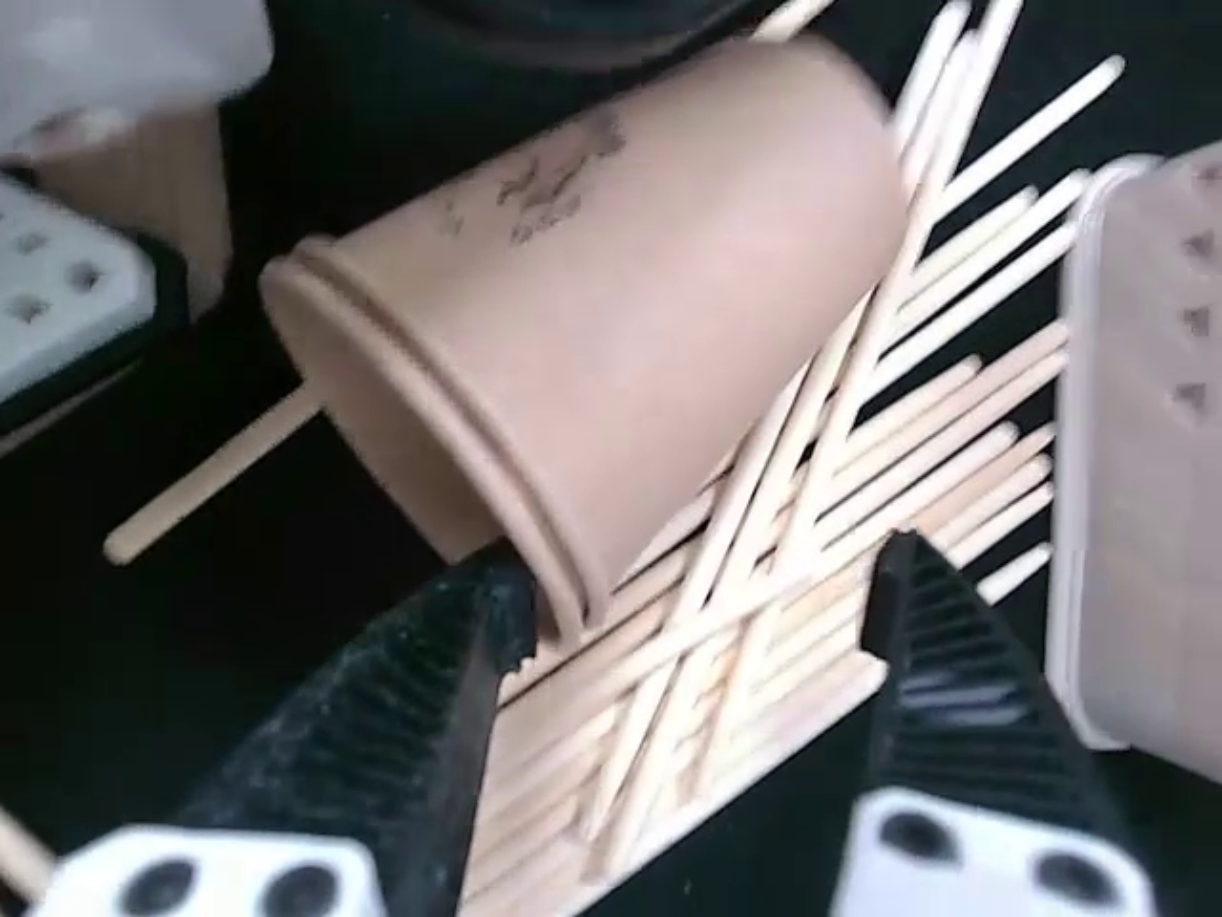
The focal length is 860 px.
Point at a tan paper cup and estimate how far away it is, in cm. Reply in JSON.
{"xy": [541, 348], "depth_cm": 11.3}
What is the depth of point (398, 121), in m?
0.176
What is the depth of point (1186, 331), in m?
0.195
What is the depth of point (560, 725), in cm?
17.9
